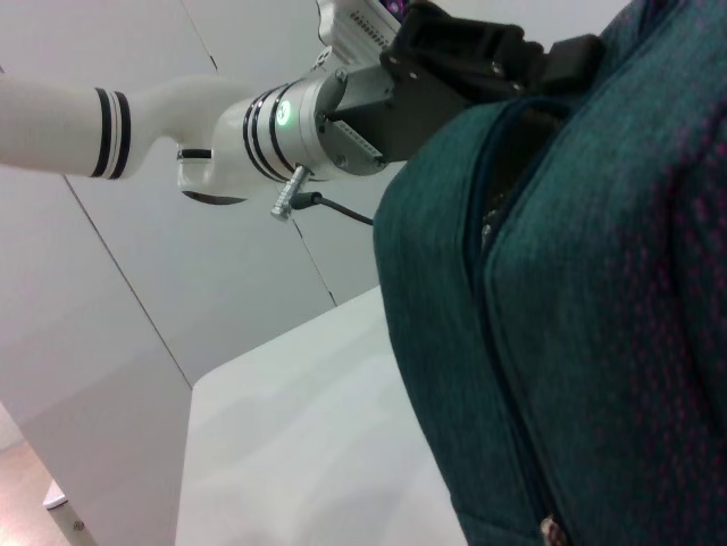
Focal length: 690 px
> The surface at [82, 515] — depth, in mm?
I'd estimate 1534 millimeters.
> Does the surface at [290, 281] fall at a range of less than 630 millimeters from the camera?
nope
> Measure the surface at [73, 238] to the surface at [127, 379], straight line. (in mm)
I'd say 315 millimeters.
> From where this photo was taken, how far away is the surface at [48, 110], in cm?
It's 41.4 centimeters away.
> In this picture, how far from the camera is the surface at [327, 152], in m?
Roughly 0.381 meters.
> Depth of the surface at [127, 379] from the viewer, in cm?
Roughly 146.5 centimeters.
